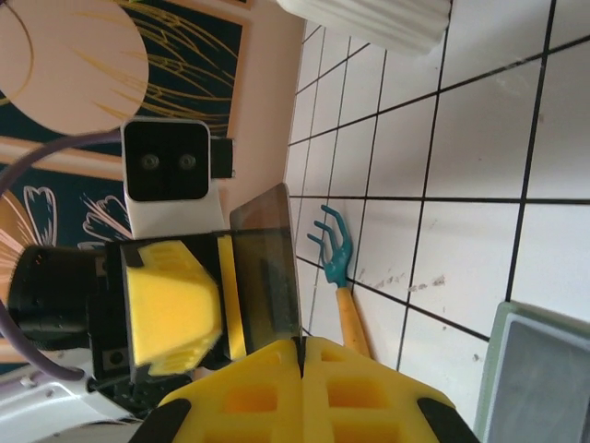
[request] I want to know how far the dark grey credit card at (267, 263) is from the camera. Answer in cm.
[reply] 11.8 cm.
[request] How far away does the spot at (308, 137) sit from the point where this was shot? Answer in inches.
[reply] 24.5 in.
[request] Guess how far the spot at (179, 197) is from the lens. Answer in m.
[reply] 0.188 m.
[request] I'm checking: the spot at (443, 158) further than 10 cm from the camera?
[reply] Yep.
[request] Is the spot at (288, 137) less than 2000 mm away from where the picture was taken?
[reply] Yep.
